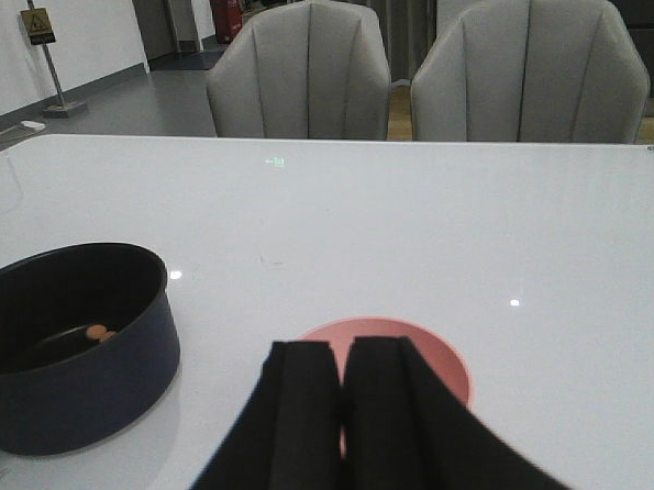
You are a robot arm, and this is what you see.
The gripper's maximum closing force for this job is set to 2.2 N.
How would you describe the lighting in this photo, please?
Bright, with small reflections
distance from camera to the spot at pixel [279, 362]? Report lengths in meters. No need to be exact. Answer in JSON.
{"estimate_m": 0.10}
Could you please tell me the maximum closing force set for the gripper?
The maximum closing force is set to 2.2 N.
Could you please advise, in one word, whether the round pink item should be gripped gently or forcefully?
Gently
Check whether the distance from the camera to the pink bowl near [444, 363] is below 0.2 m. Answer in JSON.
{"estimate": false}
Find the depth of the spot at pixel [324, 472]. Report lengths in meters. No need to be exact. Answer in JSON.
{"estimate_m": 0.07}
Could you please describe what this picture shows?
A dark gripper reaches over a glossy white table holding a dark round pot with a small orange-brown item inside and a round pink object, with grey upholstered chairs behind.
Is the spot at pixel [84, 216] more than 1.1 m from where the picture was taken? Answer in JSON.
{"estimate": false}
